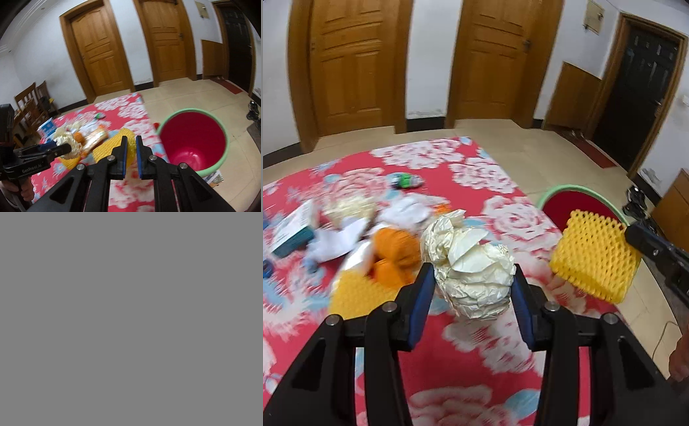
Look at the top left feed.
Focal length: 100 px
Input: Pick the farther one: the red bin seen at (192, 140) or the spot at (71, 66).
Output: the spot at (71, 66)
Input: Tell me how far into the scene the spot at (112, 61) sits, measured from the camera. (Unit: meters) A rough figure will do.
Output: 1.71 meters
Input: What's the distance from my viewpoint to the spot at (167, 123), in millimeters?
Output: 339 millimeters
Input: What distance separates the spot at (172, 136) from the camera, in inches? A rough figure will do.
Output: 15 inches
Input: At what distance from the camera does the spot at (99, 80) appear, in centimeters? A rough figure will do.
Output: 196 centimeters
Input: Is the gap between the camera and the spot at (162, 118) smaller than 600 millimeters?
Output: no
